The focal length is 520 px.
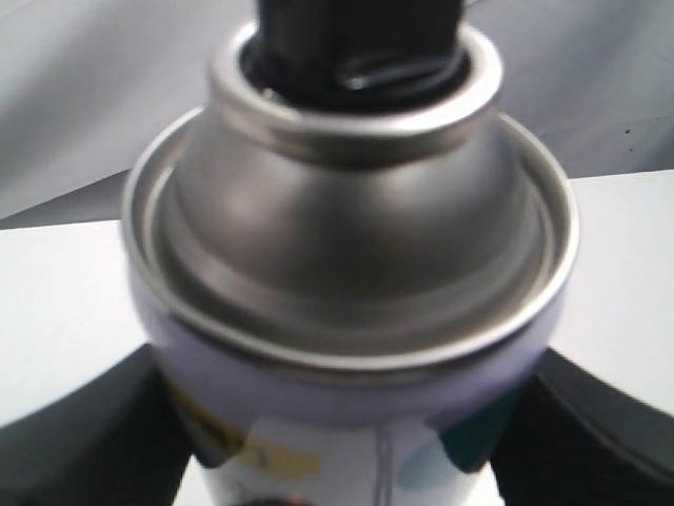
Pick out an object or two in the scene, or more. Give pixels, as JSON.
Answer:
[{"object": "silver dome", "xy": [348, 221]}]

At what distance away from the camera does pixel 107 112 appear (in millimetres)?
581

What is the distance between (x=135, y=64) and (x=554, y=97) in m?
0.578

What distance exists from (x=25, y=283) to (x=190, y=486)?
0.178m

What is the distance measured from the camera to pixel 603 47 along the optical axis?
74.1cm

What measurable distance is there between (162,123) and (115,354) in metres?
0.386

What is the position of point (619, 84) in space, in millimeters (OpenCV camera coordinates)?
(424, -216, 781)

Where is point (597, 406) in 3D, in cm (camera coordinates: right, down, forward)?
(3.9, 2.6, 7.8)

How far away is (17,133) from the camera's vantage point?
22.32 inches

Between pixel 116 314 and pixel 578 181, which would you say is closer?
pixel 116 314

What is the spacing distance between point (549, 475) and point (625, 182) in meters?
0.452

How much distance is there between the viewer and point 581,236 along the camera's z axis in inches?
15.62

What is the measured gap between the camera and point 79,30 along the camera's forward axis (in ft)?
1.731

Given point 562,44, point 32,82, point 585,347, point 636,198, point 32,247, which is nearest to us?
point 585,347

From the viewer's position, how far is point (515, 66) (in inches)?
28.62

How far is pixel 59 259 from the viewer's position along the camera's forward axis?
0.341 m

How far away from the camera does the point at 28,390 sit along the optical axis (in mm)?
259

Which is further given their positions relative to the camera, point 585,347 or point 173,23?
point 173,23
